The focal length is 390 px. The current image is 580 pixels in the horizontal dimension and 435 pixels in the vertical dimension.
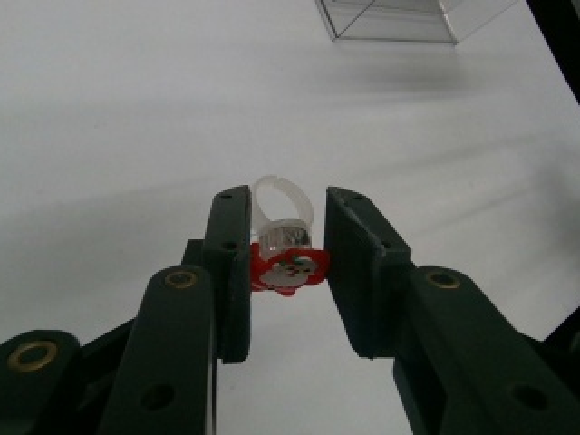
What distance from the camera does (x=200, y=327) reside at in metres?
0.061

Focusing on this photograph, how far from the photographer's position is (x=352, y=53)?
27.2cm

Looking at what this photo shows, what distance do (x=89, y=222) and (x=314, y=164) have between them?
0.401ft

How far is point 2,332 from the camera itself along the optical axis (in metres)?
0.122

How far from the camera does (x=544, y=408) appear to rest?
1.99 inches

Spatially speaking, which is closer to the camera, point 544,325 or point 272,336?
point 272,336

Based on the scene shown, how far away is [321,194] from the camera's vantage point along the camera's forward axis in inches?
8.61

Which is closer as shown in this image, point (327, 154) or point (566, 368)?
point (566, 368)

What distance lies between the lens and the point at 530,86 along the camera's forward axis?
16.71 inches

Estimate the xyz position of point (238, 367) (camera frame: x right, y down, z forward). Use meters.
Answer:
(-0.022, 0.063, 0.164)

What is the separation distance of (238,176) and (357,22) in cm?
16.9

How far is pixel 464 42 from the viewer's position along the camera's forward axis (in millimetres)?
371

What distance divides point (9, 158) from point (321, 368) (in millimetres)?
159

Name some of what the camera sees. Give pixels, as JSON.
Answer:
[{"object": "small ring", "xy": [287, 261]}]

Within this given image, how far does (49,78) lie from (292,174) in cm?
12.0

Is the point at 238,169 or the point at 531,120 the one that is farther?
the point at 531,120

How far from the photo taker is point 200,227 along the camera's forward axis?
0.566ft

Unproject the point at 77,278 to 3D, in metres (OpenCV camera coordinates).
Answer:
(-0.079, 0.022, 0.139)
